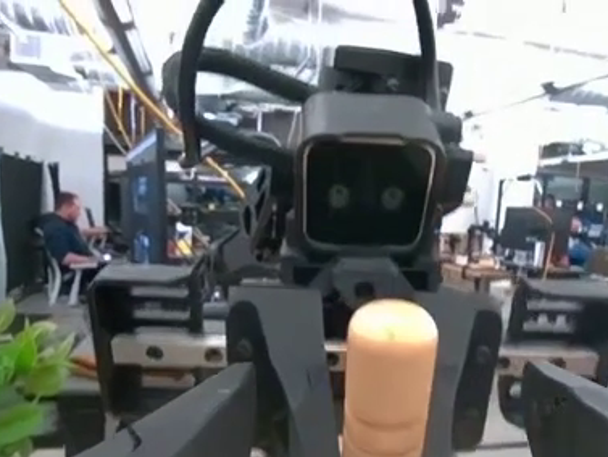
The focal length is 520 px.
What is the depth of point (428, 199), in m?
0.186
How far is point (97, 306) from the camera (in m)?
0.173
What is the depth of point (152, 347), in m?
0.184
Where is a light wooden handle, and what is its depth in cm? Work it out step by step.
Location: (391, 333)
Edges: (342, 439), (423, 442)
Span in the image = sqrt((423 - 342)**2 + (442 - 439)**2) = 81 px
Actual span ~ 1.6 cm
Distance from the camera = focal length * actual span / span in the image = 520 * 1.6 / 81 = 10.3 cm
